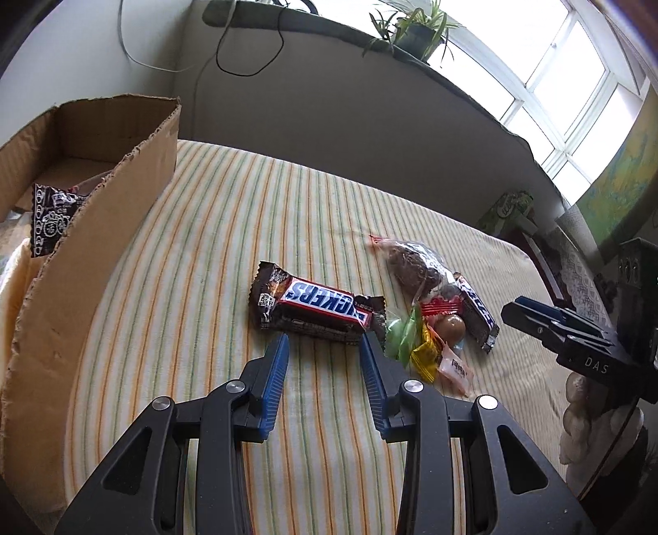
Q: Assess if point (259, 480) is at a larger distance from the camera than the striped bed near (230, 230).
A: no
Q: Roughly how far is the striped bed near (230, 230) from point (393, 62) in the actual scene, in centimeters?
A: My estimate is 56.8 centimeters.
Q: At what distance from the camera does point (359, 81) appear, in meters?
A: Around 0.458 meters.
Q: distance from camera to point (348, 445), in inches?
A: It's 4.3 inches away.
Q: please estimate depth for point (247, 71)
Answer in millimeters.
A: Approximately 414 millimeters.
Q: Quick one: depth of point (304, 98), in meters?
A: Its depth is about 0.486 meters.
